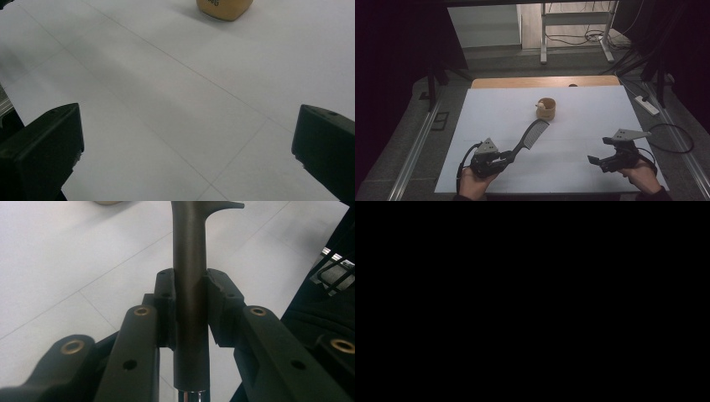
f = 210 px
distance between the spot at (134, 166) and the spot at (66, 140) (m): 0.150
lens-to-spot at (196, 7) distance (m): 0.350
direct distance the spot at (247, 50)–the spot at (64, 135) (m): 0.260
the spot at (66, 140) camera depth (m): 0.075
the spot at (309, 11) z-depth (m): 0.310
more distant: the spot at (64, 135) or the spot at (247, 50): spot at (247, 50)
camera range to the spot at (286, 146) (m): 0.209
the spot at (134, 166) camera range (m): 0.216
